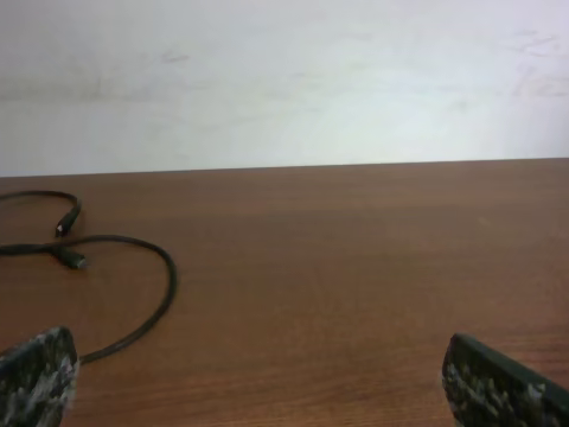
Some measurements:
How far in the gripper's pointing direction does the small plug @ [70, 259] lie beyond the fingertips?
26.8 cm
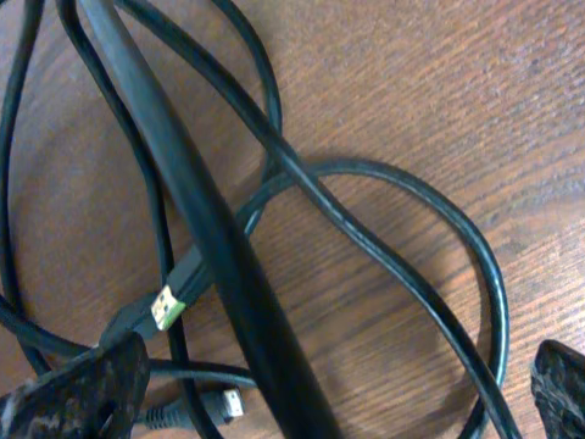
How far in the gripper's pointing direction does the small plug @ [165, 416] lie beyond the fingertips?
4.7 cm
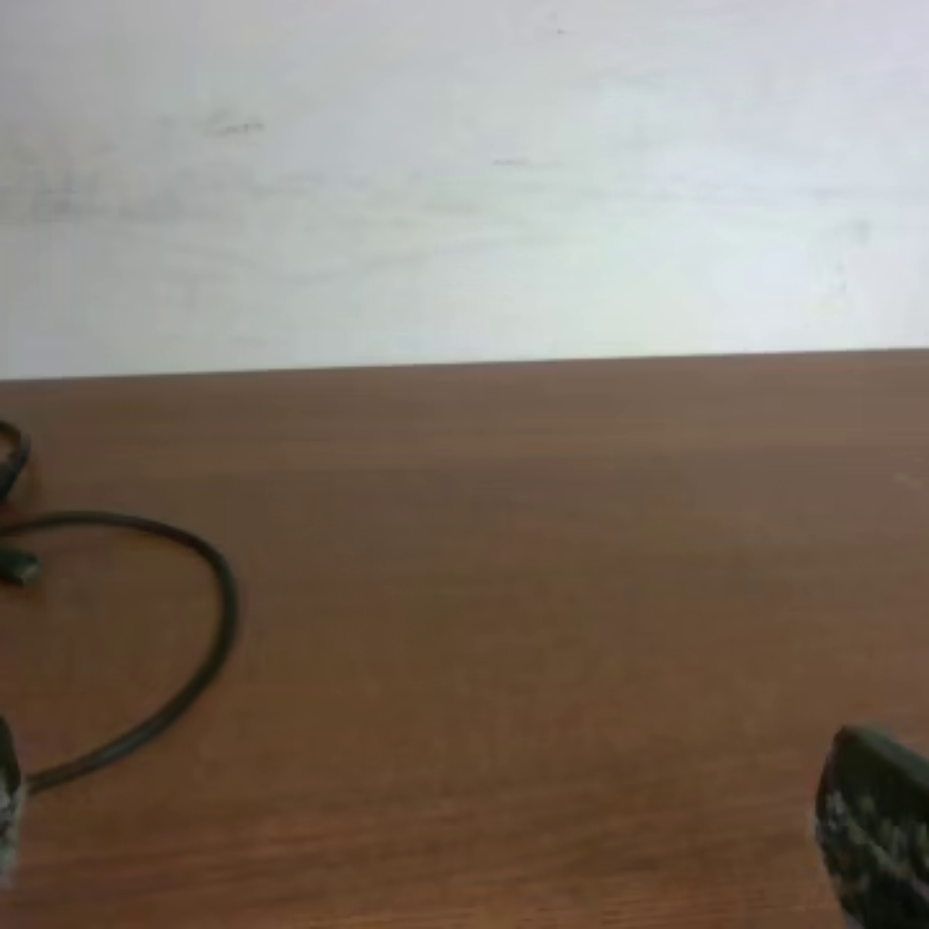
How far in the gripper's pointing direction does the small plug @ [6, 563] lie beyond the fingertips?
26.8 cm
